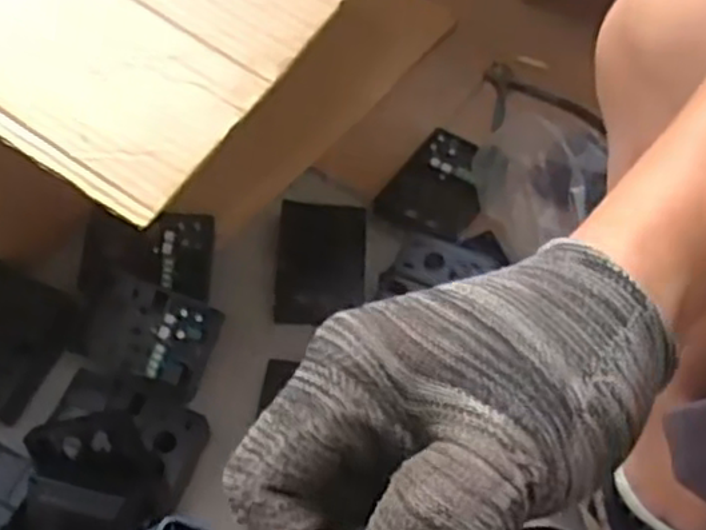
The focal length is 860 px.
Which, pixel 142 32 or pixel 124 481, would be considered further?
pixel 124 481

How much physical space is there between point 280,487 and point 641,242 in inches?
4.99

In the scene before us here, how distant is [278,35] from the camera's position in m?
0.564

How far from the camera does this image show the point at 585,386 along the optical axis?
22.6 centimetres

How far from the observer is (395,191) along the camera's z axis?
873 mm

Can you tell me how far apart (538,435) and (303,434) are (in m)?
0.060

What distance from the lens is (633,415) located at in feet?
0.756

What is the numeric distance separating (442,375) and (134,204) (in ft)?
1.037

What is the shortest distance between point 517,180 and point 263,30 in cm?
37.2

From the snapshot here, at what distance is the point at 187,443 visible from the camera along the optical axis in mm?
723

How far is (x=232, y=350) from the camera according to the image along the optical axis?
2.576ft

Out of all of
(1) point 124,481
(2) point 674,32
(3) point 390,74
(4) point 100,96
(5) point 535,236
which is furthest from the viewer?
(3) point 390,74

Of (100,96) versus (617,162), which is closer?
(617,162)

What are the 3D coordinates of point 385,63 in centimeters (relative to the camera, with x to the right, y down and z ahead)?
(3.6, -23.0, 98.6)

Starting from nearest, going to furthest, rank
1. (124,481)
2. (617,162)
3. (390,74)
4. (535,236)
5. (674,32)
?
(674,32), (617,162), (124,481), (535,236), (390,74)

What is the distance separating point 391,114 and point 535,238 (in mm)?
210

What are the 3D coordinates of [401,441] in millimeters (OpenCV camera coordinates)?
(13, 47, 230)

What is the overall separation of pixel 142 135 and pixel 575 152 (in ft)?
1.527

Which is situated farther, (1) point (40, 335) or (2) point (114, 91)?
(1) point (40, 335)

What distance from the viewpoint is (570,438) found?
22.0 cm

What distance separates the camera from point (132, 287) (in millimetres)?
799

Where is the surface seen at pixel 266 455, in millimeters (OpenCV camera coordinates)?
(-23, 51, 230)

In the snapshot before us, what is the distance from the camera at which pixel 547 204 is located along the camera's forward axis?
855 millimetres
